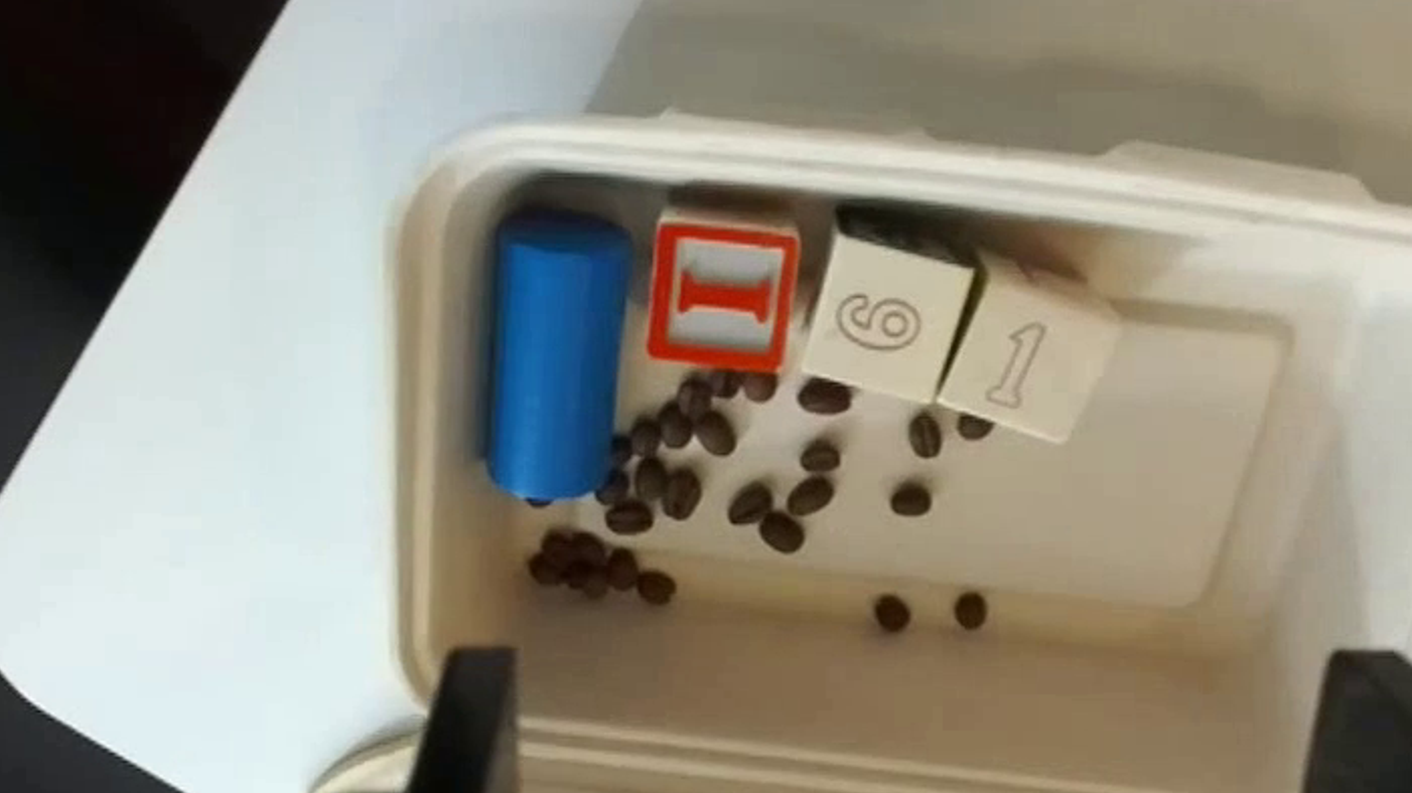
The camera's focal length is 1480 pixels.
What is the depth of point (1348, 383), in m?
0.337
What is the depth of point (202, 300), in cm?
36.0
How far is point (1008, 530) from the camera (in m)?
0.369
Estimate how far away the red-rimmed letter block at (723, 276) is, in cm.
30.6
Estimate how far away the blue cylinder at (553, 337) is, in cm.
33.2
